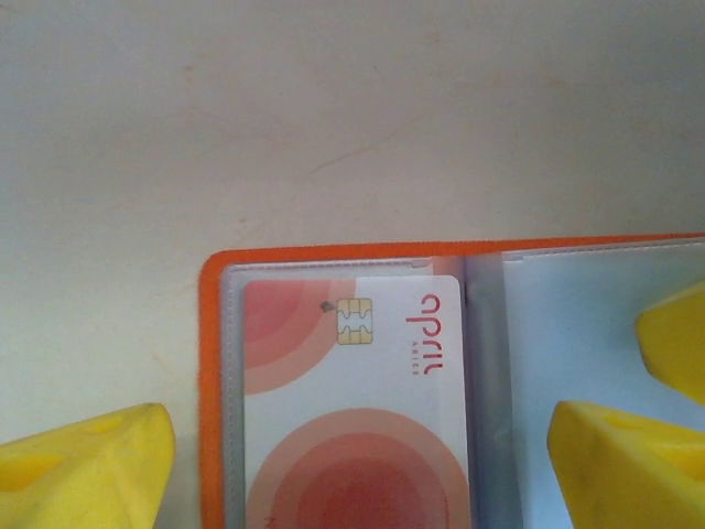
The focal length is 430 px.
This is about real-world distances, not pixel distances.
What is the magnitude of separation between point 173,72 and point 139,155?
0.084 feet

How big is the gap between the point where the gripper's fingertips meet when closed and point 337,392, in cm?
2.0

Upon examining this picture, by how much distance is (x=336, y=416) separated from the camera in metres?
0.112

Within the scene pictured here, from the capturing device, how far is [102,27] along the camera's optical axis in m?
0.118

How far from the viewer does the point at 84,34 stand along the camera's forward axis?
11.8cm

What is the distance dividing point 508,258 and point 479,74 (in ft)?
0.183

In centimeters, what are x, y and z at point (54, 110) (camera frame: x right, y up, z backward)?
(-8.0, 4.1, -11.5)

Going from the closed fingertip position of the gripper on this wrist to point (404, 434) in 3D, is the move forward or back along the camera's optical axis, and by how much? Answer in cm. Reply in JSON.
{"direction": "forward", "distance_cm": 1.9}

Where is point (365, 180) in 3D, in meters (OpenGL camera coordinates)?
(0.003, 0.024, -0.122)

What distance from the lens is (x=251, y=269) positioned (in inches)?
4.59

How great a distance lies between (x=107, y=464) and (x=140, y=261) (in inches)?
2.23

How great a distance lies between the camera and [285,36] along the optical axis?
4.87 inches

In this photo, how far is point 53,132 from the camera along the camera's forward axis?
0.115m

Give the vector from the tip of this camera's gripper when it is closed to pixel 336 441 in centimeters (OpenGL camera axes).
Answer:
(-0.6, -1.1, -1.7)

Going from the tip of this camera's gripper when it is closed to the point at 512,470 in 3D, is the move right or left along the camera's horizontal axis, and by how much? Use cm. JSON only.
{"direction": "right", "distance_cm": 4.1}

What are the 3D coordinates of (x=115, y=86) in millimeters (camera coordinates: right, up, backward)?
(-65, 48, -117)

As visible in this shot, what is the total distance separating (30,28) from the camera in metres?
0.116

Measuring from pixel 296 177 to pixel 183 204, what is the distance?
3.1 cm

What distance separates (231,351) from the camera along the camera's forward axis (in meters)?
0.114

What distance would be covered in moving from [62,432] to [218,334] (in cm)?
4.2

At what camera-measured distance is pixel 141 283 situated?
11.4 cm

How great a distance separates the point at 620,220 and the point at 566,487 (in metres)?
0.081
